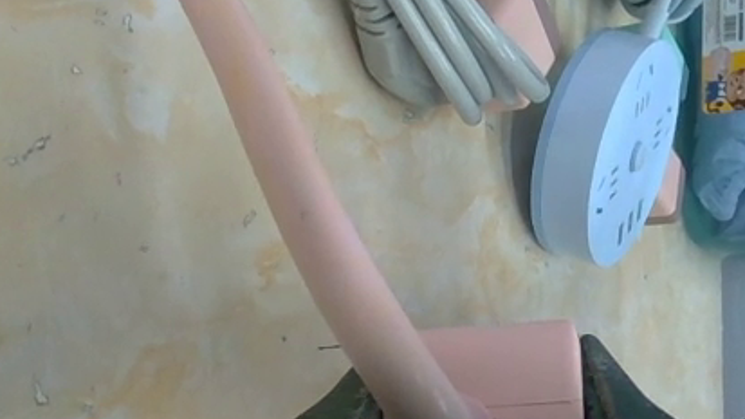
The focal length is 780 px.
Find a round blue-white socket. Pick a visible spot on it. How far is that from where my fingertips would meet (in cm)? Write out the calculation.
Where the fingertips would meet: pixel (487, 345), depth ≈ 14.9 cm
Round blue-white socket: pixel (616, 100), depth ≈ 31.8 cm
Ahead = object depth − fingertip depth = 31.8 − 14.9 = 16.9 cm
Right of the fingertips ≈ 5.3 cm
Down from the fingertips ≈ -7.8 cm
Distance = √(ahead² + right² + down²) = √(16.9² + 5.3² + (-7.8)²) = 19.4 cm
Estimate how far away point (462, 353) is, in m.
0.110
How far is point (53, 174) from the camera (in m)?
0.169
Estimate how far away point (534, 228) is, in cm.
35.5
